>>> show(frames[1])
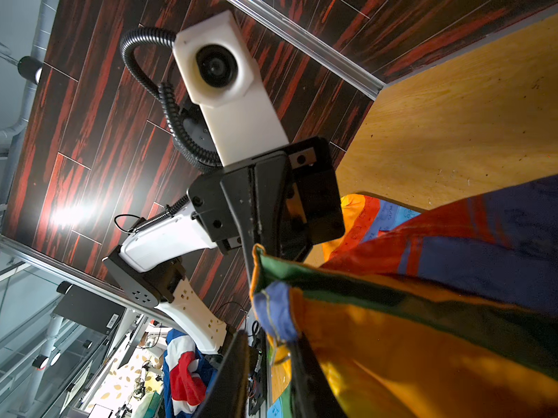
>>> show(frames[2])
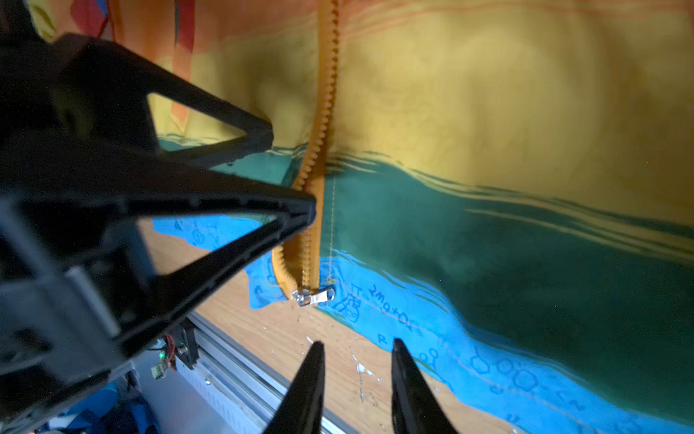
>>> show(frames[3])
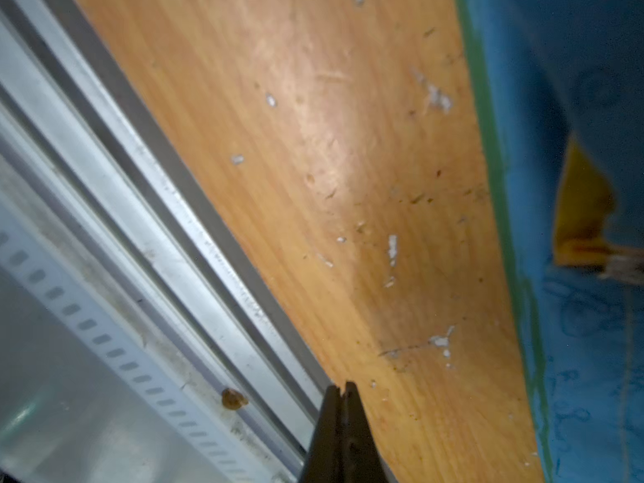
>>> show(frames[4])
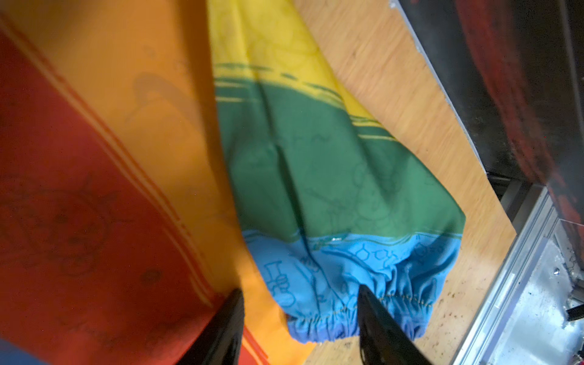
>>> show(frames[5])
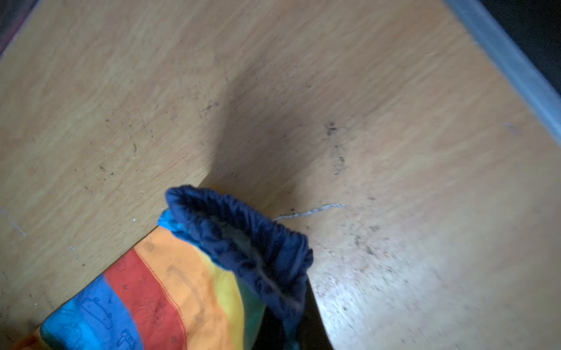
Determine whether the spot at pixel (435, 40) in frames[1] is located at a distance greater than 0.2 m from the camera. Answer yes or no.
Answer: Yes.
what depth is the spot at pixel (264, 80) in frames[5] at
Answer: 0.171 m, roughly.
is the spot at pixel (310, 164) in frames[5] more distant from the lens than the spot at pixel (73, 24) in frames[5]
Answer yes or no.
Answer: No.
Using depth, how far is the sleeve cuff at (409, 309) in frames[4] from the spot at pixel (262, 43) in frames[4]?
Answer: Just about 0.143 m.
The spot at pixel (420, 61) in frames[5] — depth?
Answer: The depth is 0.147 m.
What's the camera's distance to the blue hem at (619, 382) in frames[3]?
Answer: Estimated at 0.092 m.
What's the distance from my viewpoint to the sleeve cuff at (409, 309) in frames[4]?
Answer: Around 0.115 m.
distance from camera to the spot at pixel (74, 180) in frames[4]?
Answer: Maybe 0.064 m.
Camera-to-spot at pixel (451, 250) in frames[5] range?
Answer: Around 0.149 m.
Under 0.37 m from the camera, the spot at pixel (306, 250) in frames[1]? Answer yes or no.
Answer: Yes.
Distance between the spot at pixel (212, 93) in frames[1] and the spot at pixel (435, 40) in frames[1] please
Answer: Somewhere around 0.538 m.
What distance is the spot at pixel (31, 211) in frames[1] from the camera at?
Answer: It's about 0.716 m away.
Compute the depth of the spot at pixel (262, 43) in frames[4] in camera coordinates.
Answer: The spot at pixel (262, 43) in frames[4] sits about 0.073 m away.
